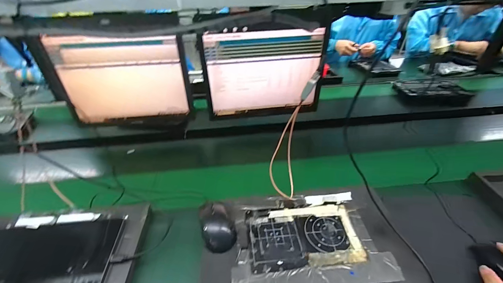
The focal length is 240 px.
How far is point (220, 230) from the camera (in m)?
0.45
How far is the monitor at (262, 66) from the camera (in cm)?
71.3
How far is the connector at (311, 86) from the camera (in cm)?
42.8
